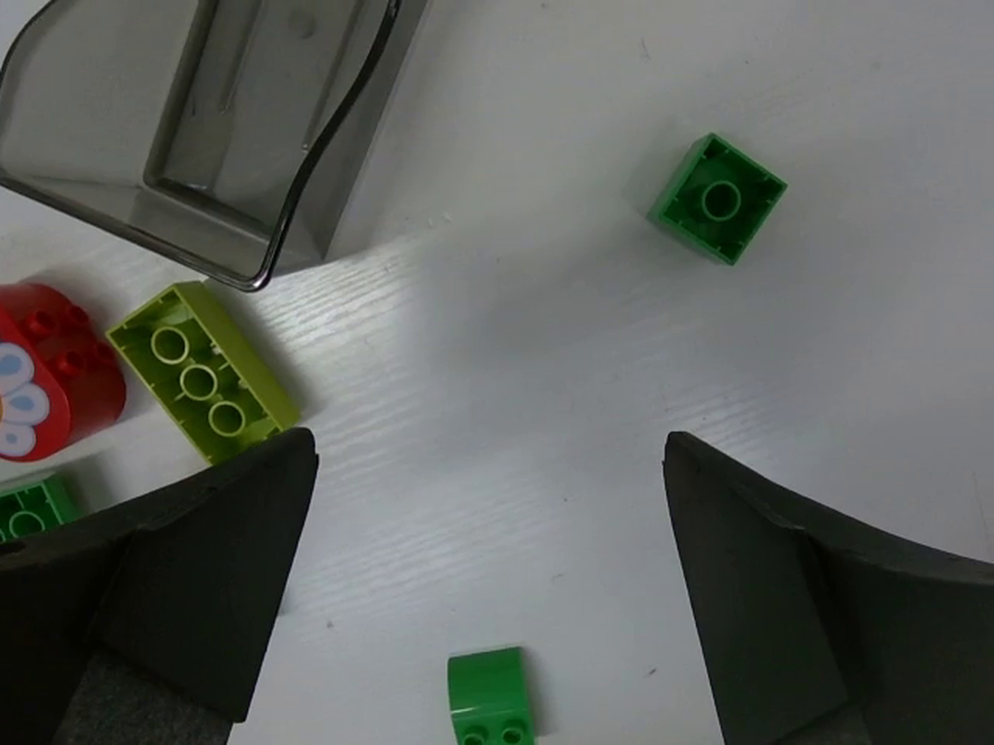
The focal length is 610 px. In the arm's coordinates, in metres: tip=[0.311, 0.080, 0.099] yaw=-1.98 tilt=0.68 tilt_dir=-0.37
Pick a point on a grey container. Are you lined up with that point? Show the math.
Grey container: at (232, 107)
Spot straight below the gripper: (504, 374)
Offset right in the picture ≈ -0.096 m
Offset up in the picture ≈ 0.097 m
Picture right, in the arm's axes = (cos(yaw), sin(yaw)) = (cos(-1.98), sin(-1.98)) = (-0.398, -0.917)
Picture up, in the arm's axes = (-sin(yaw), cos(yaw)) = (0.917, -0.398)
Move = offset right × picture right + offset up × picture up = -0.096 × (-0.398, -0.917) + 0.097 × (0.917, -0.398) = (0.127, 0.049) m
New position = tip + move = (0.311, 0.080) + (0.127, 0.049) = (0.438, 0.129) m
Length of the move = √(0.127² + 0.049²) = 0.136 m
Lined up (within 0.02 m)? 0.136 ≥ 0.02, so no
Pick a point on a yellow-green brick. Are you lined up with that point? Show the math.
Yellow-green brick: at (202, 373)
Spot straight below the gripper: (504, 374)
Offset right in the picture ≈ -0.109 m
Offset up in the picture ≈ 0.003 m
Picture right, in the arm's axes = (cos(yaw), sin(yaw)) = (cos(-1.98), sin(-1.98)) = (-0.398, -0.917)
Picture up, in the arm's axes = (-sin(yaw), cos(yaw)) = (0.917, -0.398)
Move = offset right × picture right + offset up × picture up = -0.109 × (-0.398, -0.917) + 0.003 × (0.917, -0.398) = (0.046, 0.099) m
New position = tip + move = (0.311, 0.080) + (0.046, 0.099) = (0.357, 0.179) m
Length of the move = √(0.046² + 0.099²) = 0.109 m
Lined up (within 0.02 m)? 0.109 ≥ 0.02, so no
